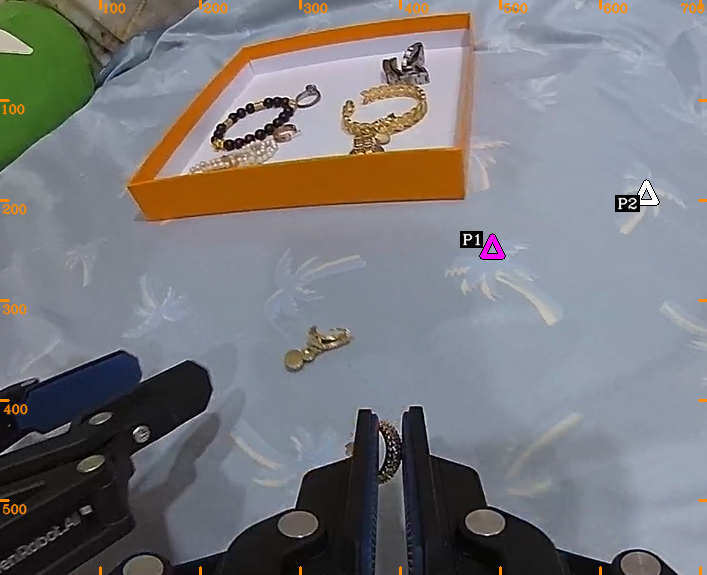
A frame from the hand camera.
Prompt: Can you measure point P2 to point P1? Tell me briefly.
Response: Around 3.6 inches, point to point.

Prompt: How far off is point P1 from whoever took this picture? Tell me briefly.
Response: Close to 8.7 inches.

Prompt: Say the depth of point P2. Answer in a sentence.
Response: Its depth is about 8.6 inches.

